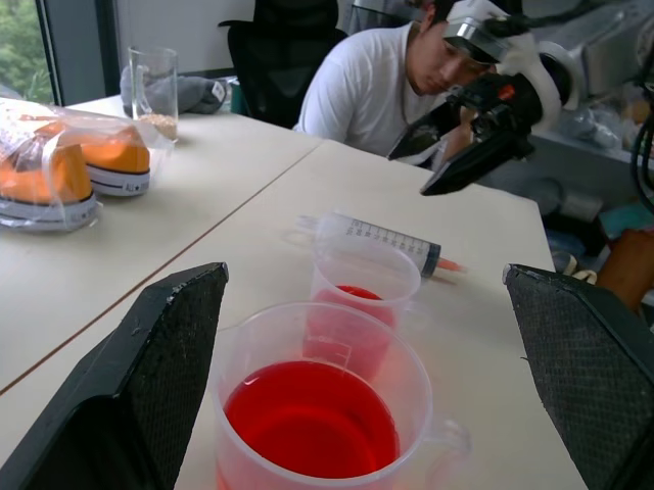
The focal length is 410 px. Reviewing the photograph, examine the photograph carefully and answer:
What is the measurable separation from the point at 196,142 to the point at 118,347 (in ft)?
1.969

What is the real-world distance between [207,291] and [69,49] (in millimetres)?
1134

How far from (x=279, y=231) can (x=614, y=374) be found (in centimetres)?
39.7

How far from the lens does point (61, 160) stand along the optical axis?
0.357m

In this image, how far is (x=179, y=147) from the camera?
0.583 metres

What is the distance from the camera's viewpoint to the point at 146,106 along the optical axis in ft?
1.835

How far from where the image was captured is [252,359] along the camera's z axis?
0.675 feet

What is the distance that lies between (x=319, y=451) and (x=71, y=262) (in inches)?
10.79

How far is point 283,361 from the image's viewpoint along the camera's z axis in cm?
21.9

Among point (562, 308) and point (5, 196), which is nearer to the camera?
point (562, 308)

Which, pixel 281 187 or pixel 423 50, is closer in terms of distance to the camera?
pixel 281 187

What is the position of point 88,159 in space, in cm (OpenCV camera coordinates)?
(-24.4, -9.0, 40.7)

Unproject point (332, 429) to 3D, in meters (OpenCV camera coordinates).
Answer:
(0.003, 0.095, 0.210)

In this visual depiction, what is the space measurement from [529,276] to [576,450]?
1.33 inches

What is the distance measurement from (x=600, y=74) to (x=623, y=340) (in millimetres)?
341

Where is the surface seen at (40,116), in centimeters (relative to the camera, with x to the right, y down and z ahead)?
(-27.4, -12.5, 38.0)

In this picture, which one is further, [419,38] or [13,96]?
[419,38]

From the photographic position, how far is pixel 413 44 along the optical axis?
0.902 metres

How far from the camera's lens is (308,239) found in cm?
44.1

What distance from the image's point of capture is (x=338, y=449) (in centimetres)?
20.3

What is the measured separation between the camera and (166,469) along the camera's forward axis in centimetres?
6.6

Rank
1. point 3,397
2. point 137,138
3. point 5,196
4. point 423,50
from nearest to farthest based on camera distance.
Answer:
point 3,397, point 5,196, point 137,138, point 423,50

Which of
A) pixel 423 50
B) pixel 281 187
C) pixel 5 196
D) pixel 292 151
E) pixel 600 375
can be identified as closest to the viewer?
pixel 600 375
